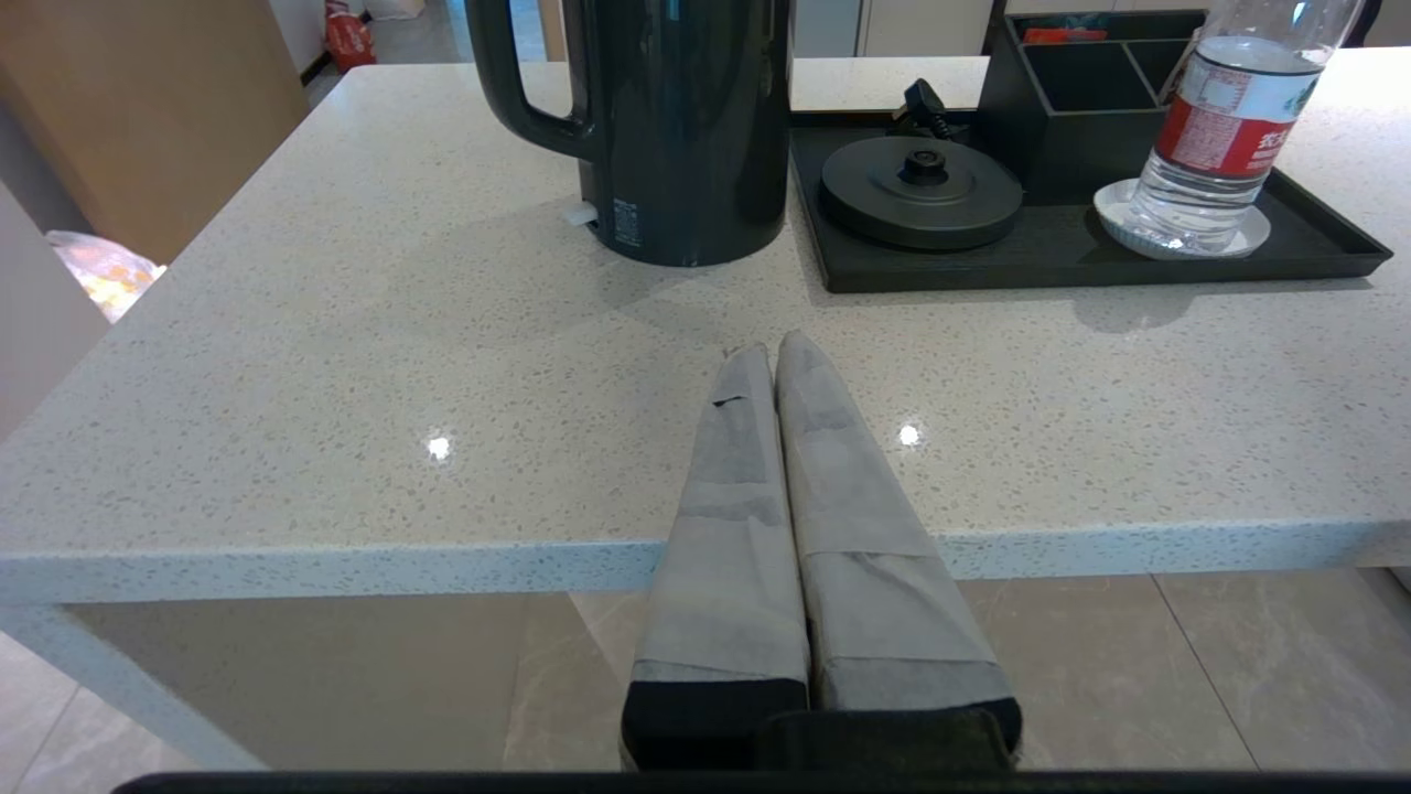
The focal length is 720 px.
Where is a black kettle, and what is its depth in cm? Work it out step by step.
Pixel: (672, 120)
Edges: (513, 133), (788, 133)
Size in pixels = 788 - 513 = 275 px
Real size ~ 16.8 cm
Depth = focal length * real size / size in pixels = 720 * 16.8 / 275 = 44.0 cm
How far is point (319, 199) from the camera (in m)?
0.528
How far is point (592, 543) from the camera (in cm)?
31.4
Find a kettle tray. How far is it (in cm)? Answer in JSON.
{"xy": [1059, 260], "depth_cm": 46.5}
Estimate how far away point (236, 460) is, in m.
0.348
